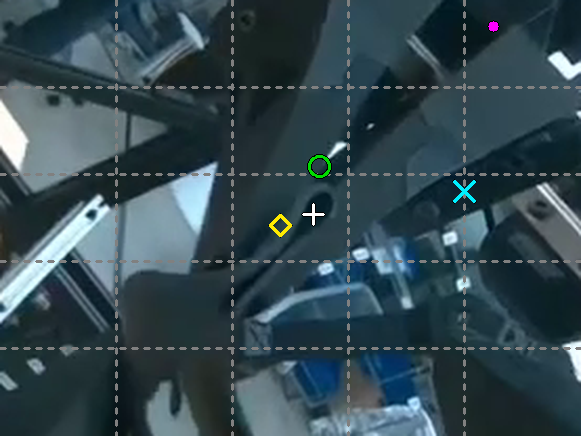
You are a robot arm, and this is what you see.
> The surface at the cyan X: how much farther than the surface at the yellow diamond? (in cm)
The range offset of the surface at the cyan X beyond the surface at the yellow diamond is 5.0 centimeters.
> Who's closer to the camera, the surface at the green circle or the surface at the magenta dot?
Of the two, the surface at the green circle and the surface at the magenta dot, the one nearest the camera is the surface at the green circle.
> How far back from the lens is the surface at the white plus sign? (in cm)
Relative to the camera, the surface at the white plus sign sits at a depth of 12.2 centimeters.
